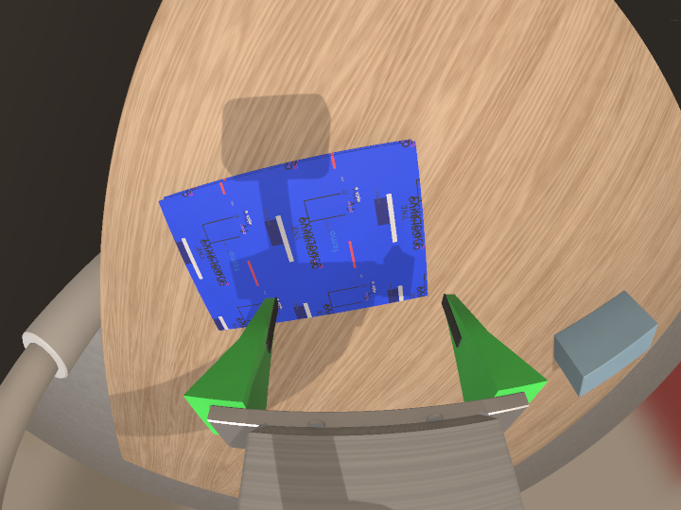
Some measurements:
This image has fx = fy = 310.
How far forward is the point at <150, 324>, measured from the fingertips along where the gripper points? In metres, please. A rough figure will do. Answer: 0.08 metres.
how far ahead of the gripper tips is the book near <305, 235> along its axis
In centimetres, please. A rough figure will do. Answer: 9 centimetres.
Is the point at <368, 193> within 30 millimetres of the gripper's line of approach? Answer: Yes.
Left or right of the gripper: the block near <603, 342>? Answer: Right.
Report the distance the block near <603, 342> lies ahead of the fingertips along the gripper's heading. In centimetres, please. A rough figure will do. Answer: 5 centimetres.
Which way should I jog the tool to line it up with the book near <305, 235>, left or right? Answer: Left.
